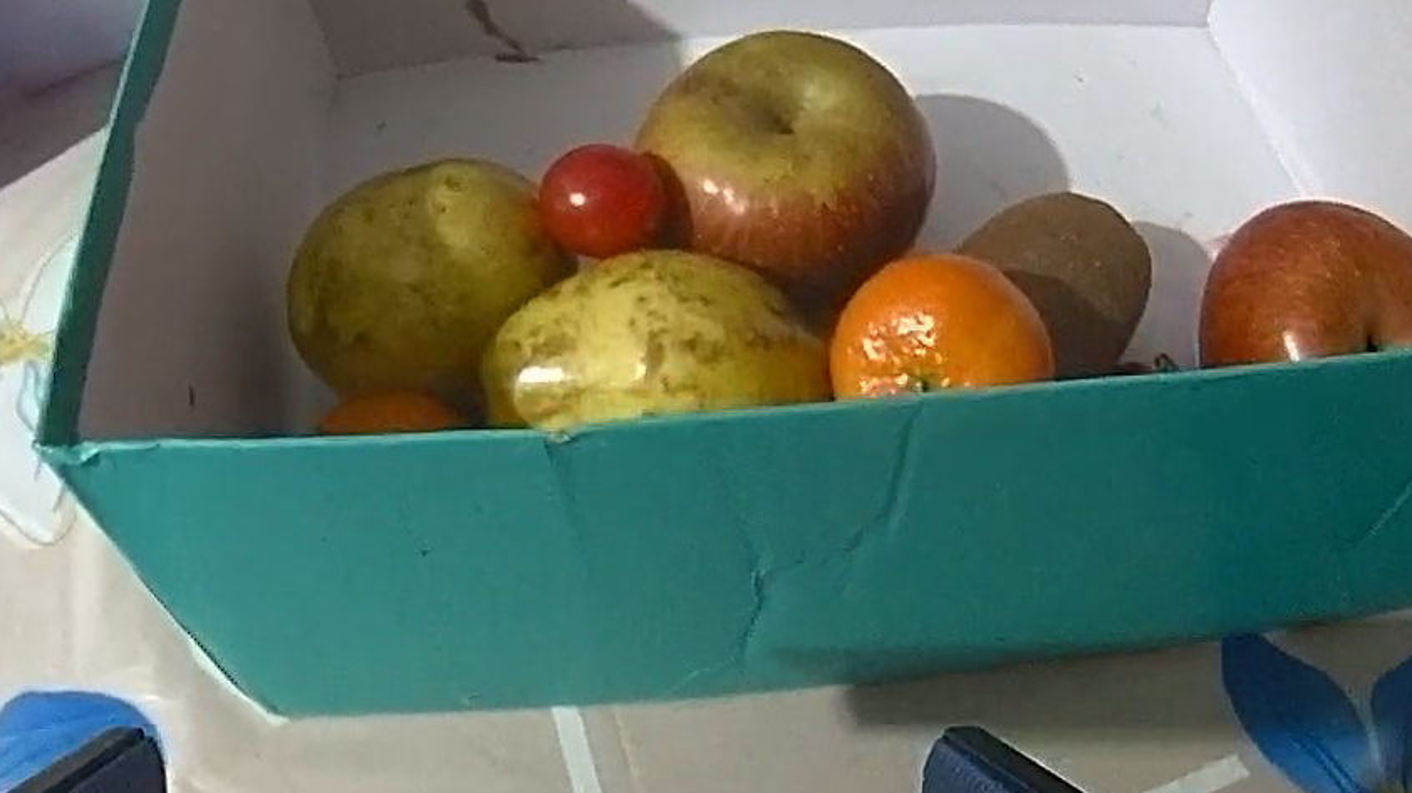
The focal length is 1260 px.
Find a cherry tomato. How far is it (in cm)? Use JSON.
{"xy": [597, 198], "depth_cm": 25.3}
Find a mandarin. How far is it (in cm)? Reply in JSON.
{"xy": [938, 326], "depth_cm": 21.8}
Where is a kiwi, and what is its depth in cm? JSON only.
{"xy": [1065, 275], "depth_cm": 24.6}
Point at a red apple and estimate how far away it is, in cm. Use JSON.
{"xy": [1334, 285], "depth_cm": 22.0}
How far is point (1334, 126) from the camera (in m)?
0.28
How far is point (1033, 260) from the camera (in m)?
0.25
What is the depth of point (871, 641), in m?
0.23
